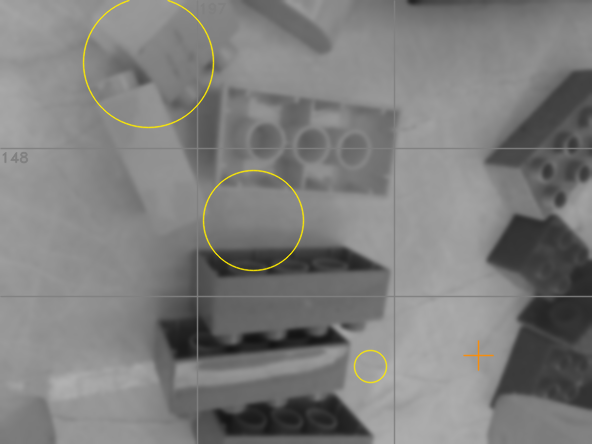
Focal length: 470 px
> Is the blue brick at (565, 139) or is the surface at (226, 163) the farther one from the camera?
The blue brick at (565, 139)
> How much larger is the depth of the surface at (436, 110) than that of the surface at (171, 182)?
7.0 cm
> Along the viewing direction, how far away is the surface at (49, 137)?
13.7 cm
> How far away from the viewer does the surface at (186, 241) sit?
16.2 cm
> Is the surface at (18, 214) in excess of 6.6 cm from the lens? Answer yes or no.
Yes
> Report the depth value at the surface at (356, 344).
20.5 cm
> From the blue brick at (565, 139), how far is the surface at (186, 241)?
15.9 cm
